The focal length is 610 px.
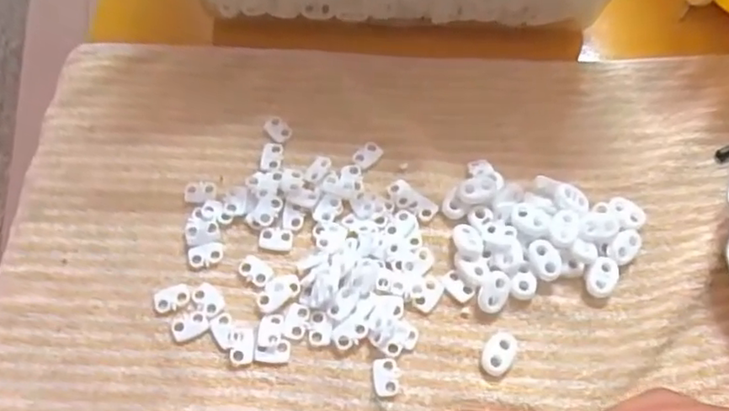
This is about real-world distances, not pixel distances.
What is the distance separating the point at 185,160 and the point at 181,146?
0.010 metres

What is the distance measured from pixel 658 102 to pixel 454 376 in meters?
0.217

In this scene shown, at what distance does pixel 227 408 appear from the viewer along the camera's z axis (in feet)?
1.004

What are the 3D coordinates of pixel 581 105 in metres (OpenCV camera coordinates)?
(0.135, -0.062, 0.384)

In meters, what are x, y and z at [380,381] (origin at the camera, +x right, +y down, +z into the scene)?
(0.008, 0.089, 0.310)

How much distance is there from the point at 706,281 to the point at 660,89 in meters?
0.128

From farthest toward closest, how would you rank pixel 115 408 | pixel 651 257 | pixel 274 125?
pixel 274 125 → pixel 651 257 → pixel 115 408

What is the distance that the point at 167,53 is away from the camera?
39.3cm

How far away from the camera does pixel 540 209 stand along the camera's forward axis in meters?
0.338

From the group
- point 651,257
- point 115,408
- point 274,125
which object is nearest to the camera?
point 115,408

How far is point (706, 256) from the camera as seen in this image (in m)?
0.333

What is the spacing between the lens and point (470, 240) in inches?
13.19

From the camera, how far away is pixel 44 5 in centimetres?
110.5

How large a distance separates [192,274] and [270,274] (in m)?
0.043

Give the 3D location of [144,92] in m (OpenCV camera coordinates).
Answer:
(-0.139, -0.071, 0.387)

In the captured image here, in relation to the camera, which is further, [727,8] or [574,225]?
[727,8]

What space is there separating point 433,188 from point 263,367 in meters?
0.137

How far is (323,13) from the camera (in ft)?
1.291

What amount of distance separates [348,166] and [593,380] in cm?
17.5

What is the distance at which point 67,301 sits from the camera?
0.329 meters

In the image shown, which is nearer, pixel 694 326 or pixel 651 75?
pixel 694 326

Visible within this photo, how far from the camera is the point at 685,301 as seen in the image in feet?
1.062

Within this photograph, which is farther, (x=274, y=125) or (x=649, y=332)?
(x=274, y=125)
